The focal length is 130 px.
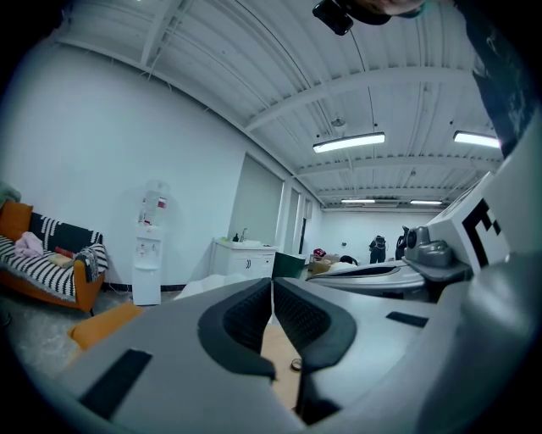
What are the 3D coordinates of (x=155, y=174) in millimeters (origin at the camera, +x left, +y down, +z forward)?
(1344, -501, 1147)

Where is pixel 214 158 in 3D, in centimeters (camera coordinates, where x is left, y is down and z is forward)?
(85.4, -88.4, 175.1)

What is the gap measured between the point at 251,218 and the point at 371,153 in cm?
283.3

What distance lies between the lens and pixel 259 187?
2669 mm

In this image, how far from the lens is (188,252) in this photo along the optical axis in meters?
1.50

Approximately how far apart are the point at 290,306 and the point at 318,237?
498.6 centimetres

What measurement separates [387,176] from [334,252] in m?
2.96

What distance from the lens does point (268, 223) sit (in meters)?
2.93

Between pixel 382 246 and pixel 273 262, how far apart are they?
3.25 m

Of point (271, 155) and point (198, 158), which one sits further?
point (271, 155)

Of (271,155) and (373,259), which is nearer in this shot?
(271,155)

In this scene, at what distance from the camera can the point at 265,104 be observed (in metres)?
1.57

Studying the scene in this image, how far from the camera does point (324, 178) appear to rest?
3563mm

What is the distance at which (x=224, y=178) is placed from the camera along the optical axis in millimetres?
1919

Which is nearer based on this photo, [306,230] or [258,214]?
[258,214]

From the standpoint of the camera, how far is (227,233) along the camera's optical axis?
198.8cm

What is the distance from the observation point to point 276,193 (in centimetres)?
316.9
